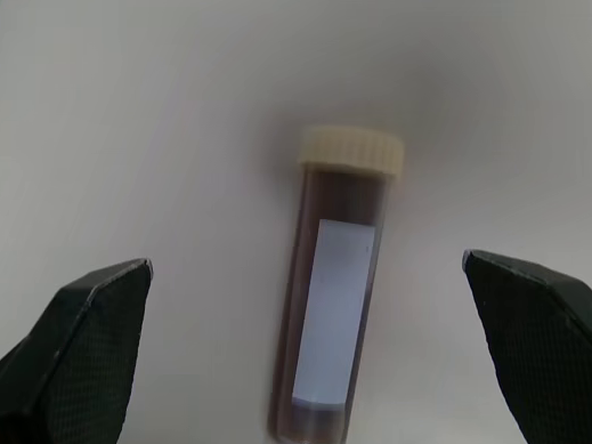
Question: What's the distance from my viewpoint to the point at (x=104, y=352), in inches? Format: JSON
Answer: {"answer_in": 2.8}

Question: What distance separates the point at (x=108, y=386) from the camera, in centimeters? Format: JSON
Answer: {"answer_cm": 7.2}

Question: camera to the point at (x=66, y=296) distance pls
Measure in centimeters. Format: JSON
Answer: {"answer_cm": 6.9}

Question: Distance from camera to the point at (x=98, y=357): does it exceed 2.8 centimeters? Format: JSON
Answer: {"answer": true}

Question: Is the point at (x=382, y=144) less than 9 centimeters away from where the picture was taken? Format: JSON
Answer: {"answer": false}

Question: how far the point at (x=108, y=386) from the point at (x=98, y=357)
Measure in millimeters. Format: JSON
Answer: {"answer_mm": 7}

